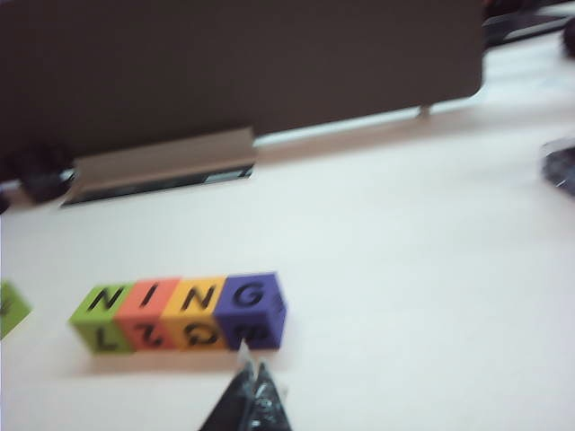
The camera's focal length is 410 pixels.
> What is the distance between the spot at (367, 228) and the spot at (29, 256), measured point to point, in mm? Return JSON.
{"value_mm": 514}
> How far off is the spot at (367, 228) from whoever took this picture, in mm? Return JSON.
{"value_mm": 500}
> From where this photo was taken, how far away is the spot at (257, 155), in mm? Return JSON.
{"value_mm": 774}
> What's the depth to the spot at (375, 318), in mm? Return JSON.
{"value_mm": 378}
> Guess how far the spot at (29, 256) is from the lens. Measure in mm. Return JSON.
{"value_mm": 629}
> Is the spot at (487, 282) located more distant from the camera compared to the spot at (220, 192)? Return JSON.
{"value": false}
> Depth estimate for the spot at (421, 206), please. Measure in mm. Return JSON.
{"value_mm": 513}
